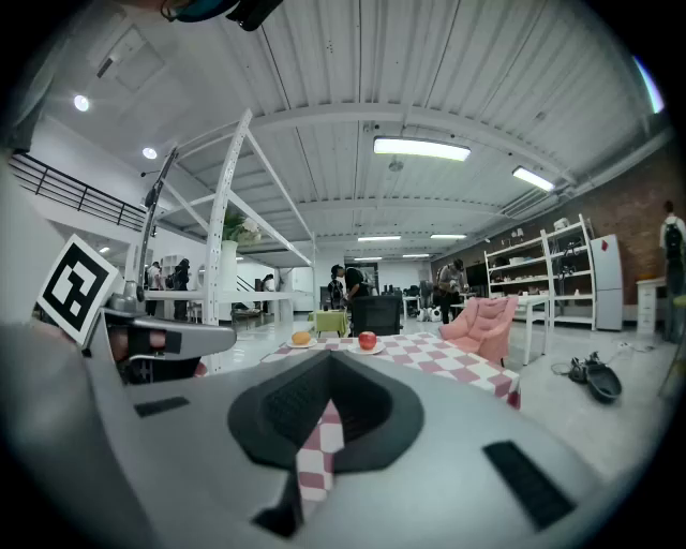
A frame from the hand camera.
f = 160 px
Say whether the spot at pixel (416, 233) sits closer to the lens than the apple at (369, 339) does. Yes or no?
No.

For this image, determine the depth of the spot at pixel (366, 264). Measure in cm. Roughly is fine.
552 centimetres.

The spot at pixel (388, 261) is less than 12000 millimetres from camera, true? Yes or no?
Yes.

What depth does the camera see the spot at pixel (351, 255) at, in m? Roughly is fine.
5.36 metres.

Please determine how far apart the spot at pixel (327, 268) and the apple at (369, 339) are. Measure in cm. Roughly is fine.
474 centimetres.

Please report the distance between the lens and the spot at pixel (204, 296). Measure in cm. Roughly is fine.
46 centimetres.

